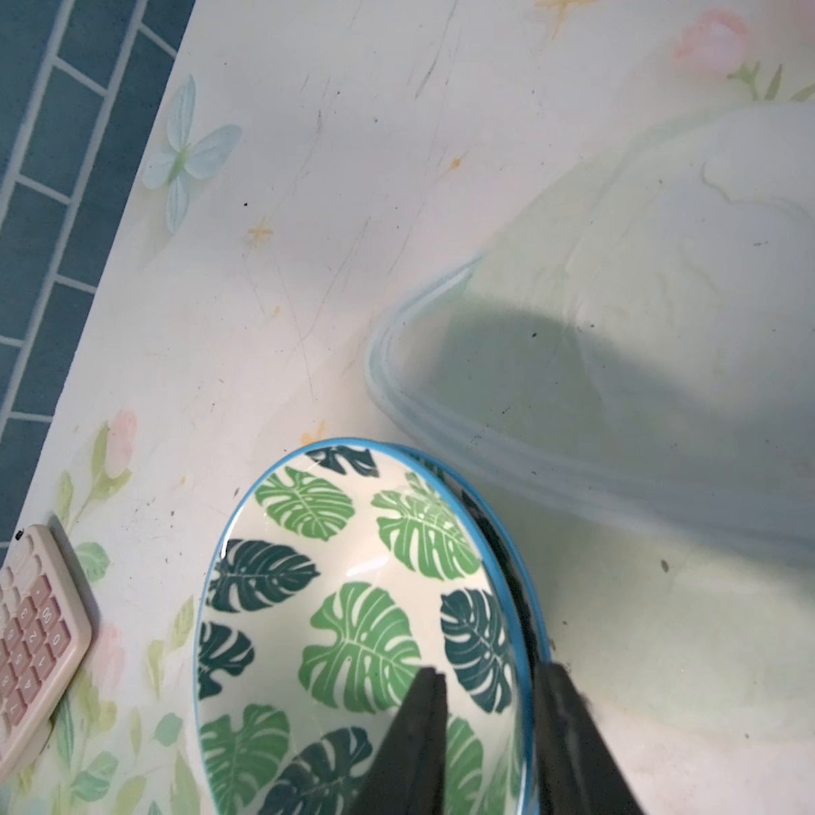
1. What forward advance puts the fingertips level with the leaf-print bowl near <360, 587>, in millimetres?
67
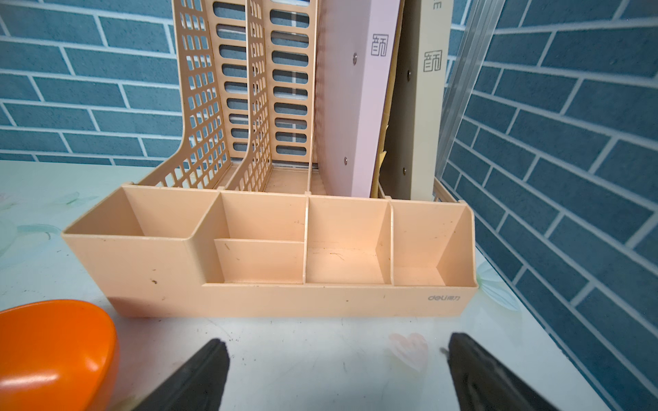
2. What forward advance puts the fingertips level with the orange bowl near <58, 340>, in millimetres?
44
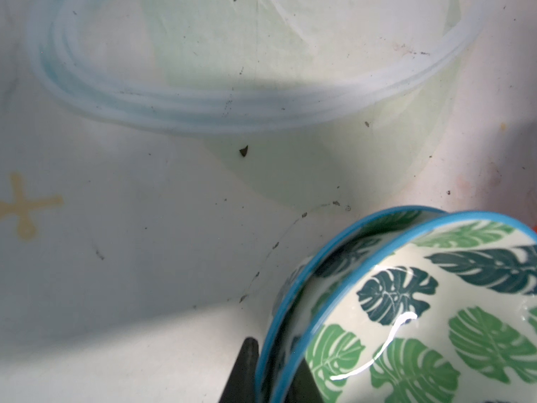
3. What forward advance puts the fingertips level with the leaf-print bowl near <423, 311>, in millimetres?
24
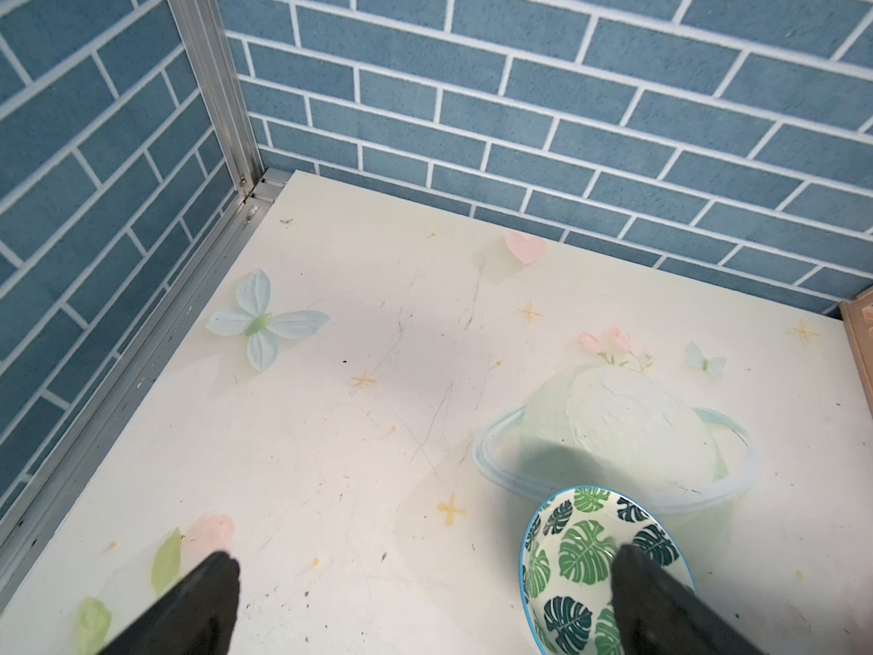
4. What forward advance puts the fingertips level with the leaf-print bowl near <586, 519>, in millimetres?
137
